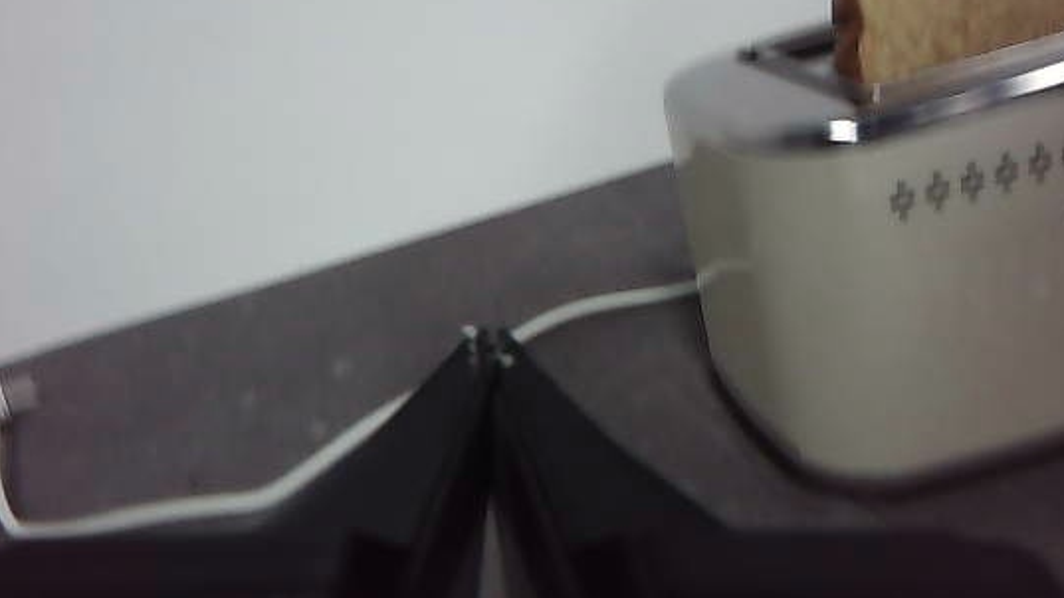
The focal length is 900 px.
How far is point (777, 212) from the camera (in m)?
0.346
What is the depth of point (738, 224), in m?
0.373
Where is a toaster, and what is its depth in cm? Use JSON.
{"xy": [898, 238], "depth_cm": 33.5}
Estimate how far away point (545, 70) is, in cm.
80.2
